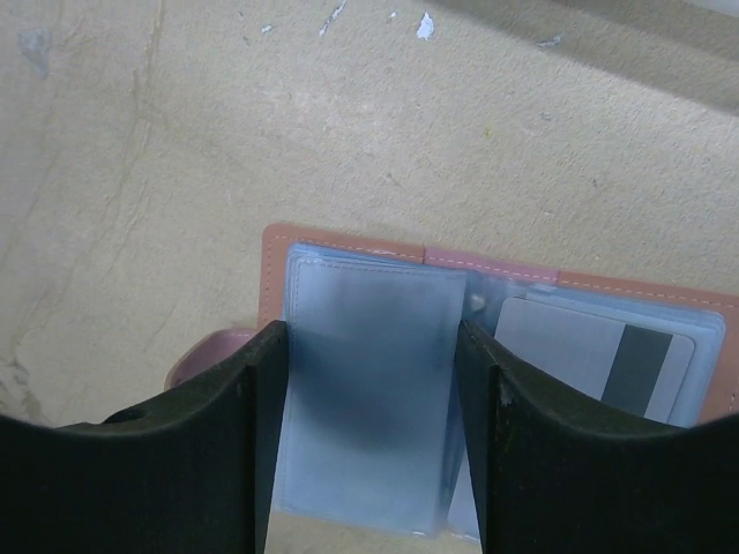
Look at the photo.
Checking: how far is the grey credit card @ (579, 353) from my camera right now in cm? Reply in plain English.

It's 13.8 cm away.

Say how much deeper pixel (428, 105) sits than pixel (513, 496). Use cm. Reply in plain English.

Approximately 5.6 cm.

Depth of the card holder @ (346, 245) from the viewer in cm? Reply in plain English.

15.8 cm from the camera.

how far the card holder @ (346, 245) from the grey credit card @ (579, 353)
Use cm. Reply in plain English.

8.3 cm

